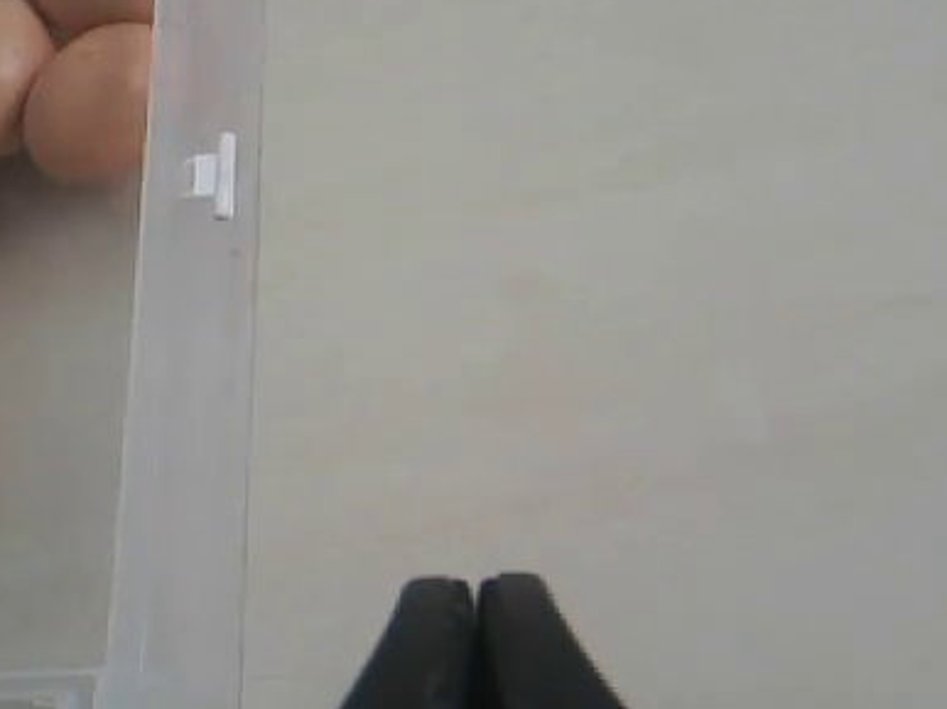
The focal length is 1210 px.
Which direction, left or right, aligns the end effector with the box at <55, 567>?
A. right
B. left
B
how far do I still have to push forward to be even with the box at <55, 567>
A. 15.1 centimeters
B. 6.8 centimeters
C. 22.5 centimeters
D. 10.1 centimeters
C
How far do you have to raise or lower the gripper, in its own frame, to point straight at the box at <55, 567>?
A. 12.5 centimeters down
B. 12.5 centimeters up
A
